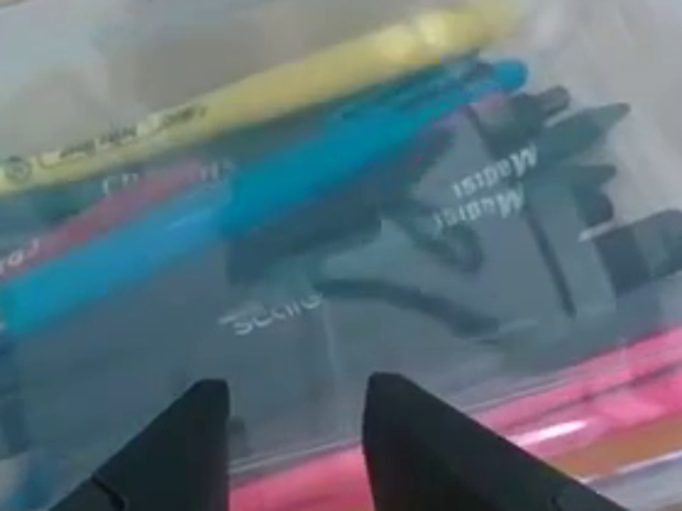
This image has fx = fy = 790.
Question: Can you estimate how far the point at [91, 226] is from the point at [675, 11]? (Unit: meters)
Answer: I'd say 0.151 m.

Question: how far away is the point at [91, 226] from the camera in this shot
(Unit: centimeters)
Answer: 17.9 cm.

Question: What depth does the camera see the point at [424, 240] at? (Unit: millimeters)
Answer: The point at [424, 240] sits about 181 mm away.

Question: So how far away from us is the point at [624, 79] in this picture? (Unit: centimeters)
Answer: That's 19.9 cm.

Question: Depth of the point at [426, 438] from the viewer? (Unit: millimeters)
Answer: Close to 88 mm.

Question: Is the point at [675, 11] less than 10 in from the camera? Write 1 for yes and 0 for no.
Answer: 1

